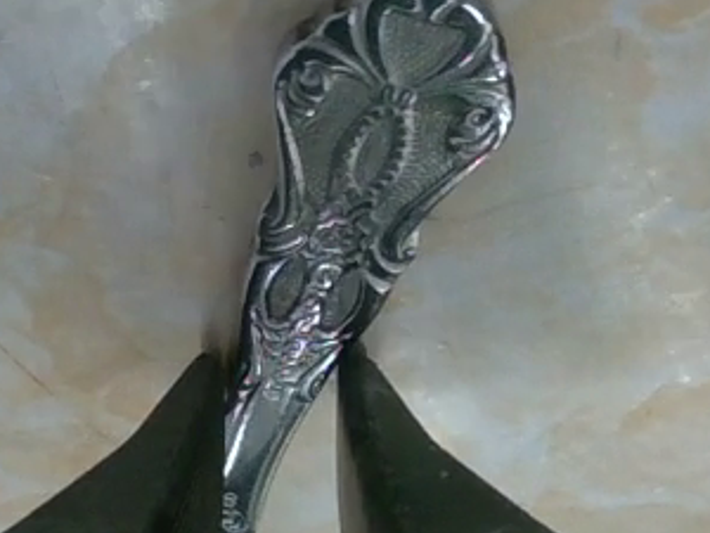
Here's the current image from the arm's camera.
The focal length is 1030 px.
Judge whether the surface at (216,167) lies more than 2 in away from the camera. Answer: Yes.
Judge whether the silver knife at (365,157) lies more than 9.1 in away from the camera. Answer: No.
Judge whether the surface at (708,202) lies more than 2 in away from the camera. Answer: Yes.
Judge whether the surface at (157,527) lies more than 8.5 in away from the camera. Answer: No.
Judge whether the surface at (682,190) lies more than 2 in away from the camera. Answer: Yes.
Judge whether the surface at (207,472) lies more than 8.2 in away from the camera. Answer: No.
